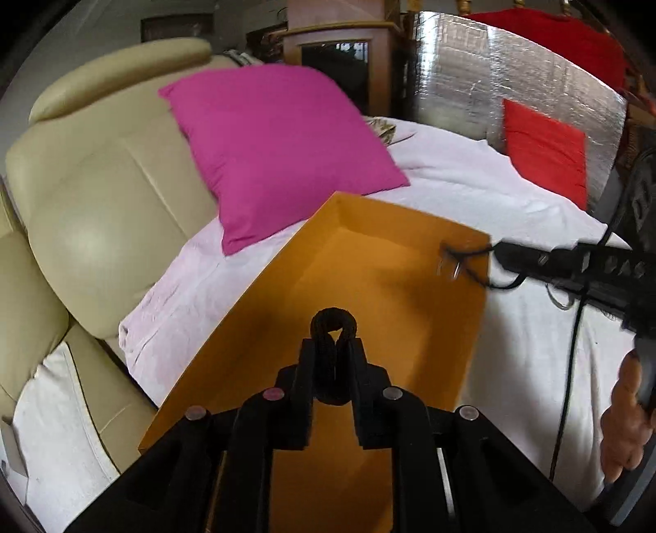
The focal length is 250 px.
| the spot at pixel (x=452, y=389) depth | 0.170 meters. |
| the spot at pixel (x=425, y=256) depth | 0.307 meters. |
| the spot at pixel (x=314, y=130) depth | 0.366 meters. |
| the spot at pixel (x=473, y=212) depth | 0.415 meters. |
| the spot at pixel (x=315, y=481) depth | 0.165 meters. |
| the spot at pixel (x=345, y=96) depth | 0.448 meters. |
